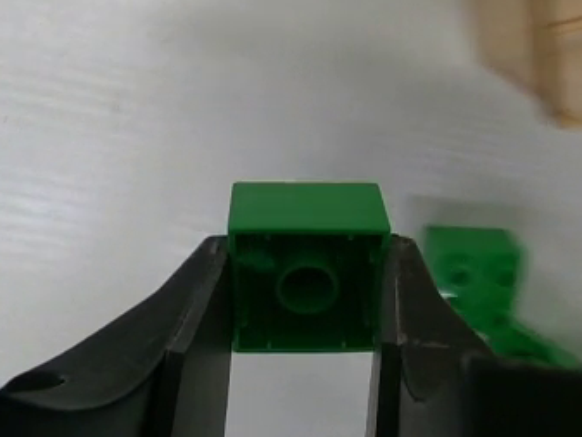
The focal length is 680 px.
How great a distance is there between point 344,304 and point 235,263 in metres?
0.025

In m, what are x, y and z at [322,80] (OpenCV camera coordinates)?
(0.010, -0.043, 0.208)

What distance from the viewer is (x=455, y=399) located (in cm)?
3.8

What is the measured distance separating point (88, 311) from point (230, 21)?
4.32 inches

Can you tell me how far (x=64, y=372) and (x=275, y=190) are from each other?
0.078m

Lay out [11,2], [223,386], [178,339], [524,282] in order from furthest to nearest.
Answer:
[524,282], [11,2], [223,386], [178,339]

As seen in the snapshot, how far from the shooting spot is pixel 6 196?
0.218 m

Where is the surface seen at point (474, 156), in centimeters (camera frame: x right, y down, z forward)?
(6.0, -2.0, 22.0)

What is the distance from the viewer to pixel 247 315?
140mm

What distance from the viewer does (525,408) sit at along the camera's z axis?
0.109ft

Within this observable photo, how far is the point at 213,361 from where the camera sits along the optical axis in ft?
0.378

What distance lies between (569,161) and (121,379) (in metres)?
0.188

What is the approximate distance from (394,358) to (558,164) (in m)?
0.162

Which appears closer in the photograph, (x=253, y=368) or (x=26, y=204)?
(x=26, y=204)

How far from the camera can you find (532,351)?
0.782 feet

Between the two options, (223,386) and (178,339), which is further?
(223,386)

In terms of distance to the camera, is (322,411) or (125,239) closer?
(125,239)

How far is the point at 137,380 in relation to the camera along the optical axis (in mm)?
76

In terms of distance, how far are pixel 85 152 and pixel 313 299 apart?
0.355 ft

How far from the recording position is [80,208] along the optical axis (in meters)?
0.221

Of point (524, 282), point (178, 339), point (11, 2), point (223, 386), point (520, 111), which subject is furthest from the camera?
point (524, 282)

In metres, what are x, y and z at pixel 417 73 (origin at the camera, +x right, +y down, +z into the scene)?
(0.039, -0.045, 0.209)

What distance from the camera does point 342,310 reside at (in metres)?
0.142
